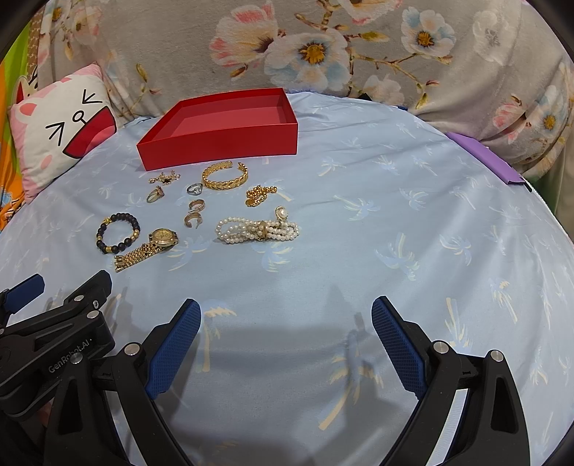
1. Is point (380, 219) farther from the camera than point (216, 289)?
Yes.
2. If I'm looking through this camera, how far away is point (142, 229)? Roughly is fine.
Roughly 20 cm.
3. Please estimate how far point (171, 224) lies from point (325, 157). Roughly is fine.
Roughly 22 cm.
